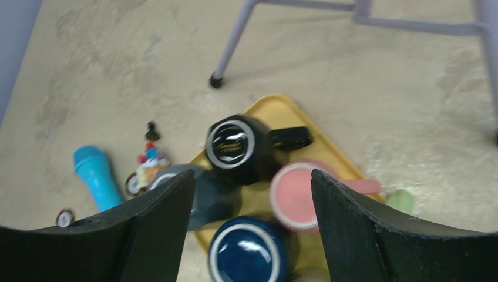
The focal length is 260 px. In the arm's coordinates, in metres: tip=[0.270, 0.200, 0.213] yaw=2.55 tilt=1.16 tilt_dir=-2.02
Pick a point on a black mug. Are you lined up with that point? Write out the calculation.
Black mug: pixel (248, 149)
Going straight down, the gripper lands at: (283, 204)
Offset right in the image ~ -0.029 m
Offset up in the image ~ 0.050 m
Image right, in the arm's axes = (cos(yaw), sin(yaw)) = (cos(2.55), sin(2.55)) = (-0.830, 0.558)
Image up, in the arm's axes = (-sin(yaw), cos(yaw)) = (-0.558, -0.830)
Move = offset right * image right + offset up * image up = -0.029 * (-0.830, 0.558) + 0.050 * (-0.558, -0.830) = (-0.004, -0.058) m
Target = tip + move = (0.270, 0.200) + (-0.004, -0.058) = (0.266, 0.142) m
Length of the move = sqrt((-0.004)**2 + (-0.058)**2) = 0.058 m
Lined up (within 0.02 m)? 0.058 >= 0.02, so no
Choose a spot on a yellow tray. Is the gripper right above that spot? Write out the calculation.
Yellow tray: pixel (273, 108)
Going straight down, the gripper lands at: (283, 204)
Offset right in the image ~ -0.027 m
Offset up in the image ~ 0.141 m
Image right, in the arm's axes = (cos(yaw), sin(yaw)) = (cos(2.55), sin(2.55)) = (-0.830, 0.558)
Image up, in the arm's axes = (-sin(yaw), cos(yaw)) = (-0.558, -0.830)
Move = offset right * image right + offset up * image up = -0.027 * (-0.830, 0.558) + 0.141 * (-0.558, -0.830) = (-0.056, -0.132) m
Target = tip + move = (0.270, 0.200) + (-0.056, -0.132) = (0.214, 0.068) m
Length of the move = sqrt((-0.056)**2 + (-0.132)**2) = 0.143 m
Lined up (within 0.02 m)? 0.143 >= 0.02, so no
